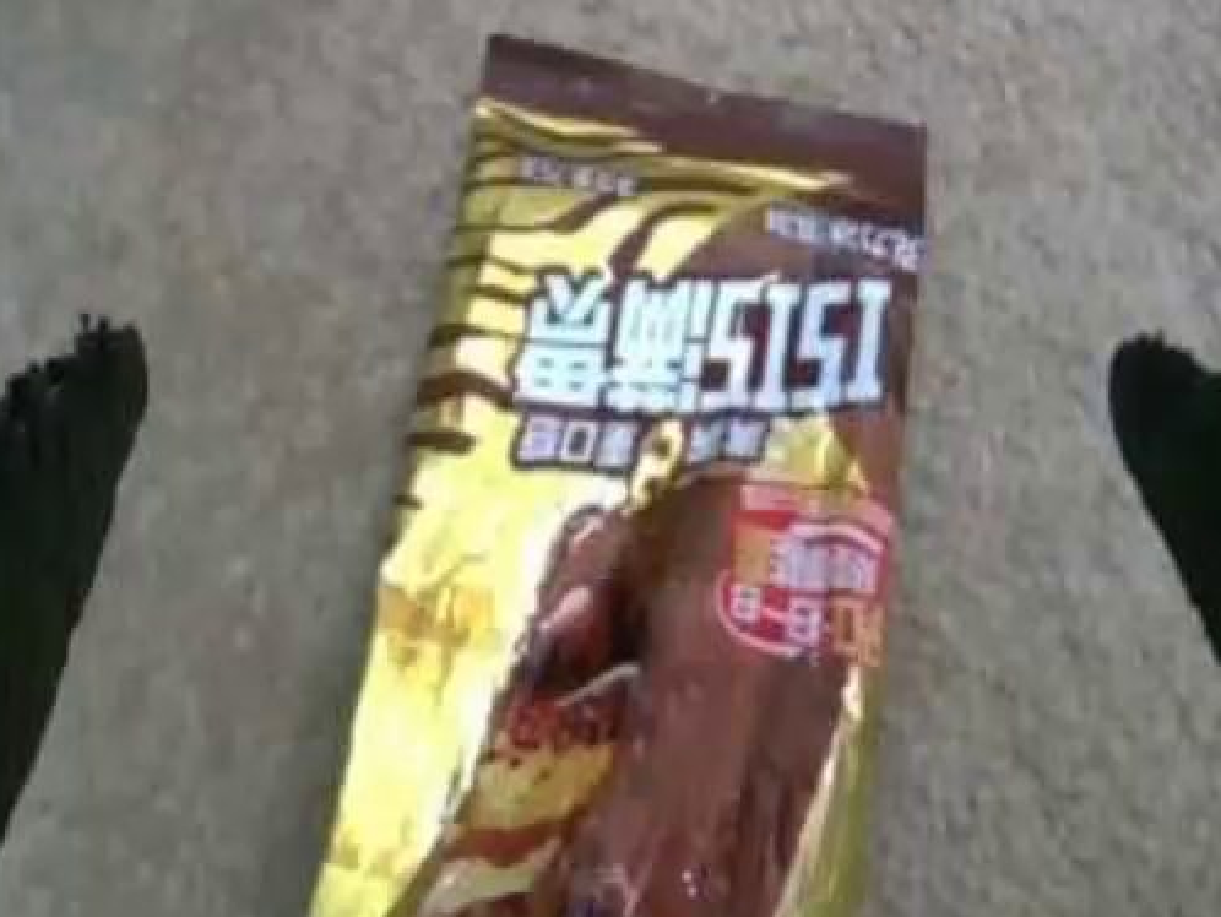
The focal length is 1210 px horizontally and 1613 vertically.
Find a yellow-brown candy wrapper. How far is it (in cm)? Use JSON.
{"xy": [579, 915], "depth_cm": 15.3}
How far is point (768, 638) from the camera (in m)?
0.170
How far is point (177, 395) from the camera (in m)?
0.204
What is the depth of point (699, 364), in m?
0.188
